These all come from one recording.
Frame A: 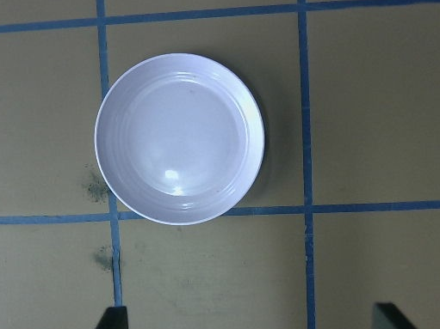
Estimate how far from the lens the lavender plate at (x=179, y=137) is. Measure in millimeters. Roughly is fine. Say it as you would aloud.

Four hundred eighty-three millimetres

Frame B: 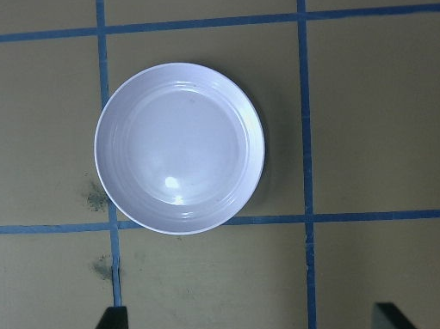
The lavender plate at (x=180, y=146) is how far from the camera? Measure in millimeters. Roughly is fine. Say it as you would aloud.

Four hundred eighty-one millimetres

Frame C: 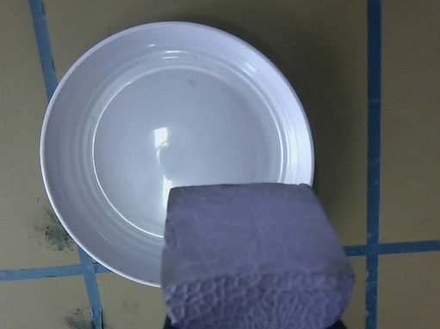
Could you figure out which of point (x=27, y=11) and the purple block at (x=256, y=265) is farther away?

Point (x=27, y=11)

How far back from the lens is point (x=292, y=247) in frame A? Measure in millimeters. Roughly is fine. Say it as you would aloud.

Four hundred eighty-four millimetres

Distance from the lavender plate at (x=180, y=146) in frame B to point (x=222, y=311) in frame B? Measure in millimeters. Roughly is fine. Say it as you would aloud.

Two hundred eleven millimetres

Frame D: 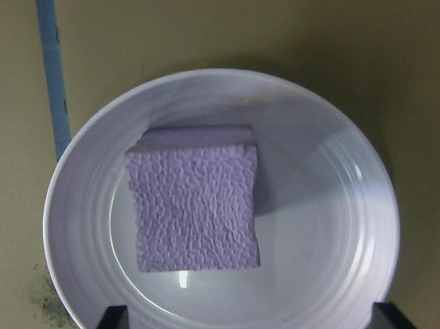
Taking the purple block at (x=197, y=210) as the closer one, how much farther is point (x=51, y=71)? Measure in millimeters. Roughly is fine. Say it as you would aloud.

Forty-six millimetres

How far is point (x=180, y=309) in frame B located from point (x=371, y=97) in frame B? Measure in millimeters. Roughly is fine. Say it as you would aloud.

Three hundred forty-six millimetres

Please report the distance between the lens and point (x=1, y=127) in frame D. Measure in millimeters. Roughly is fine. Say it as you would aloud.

Two hundred thirty-five millimetres

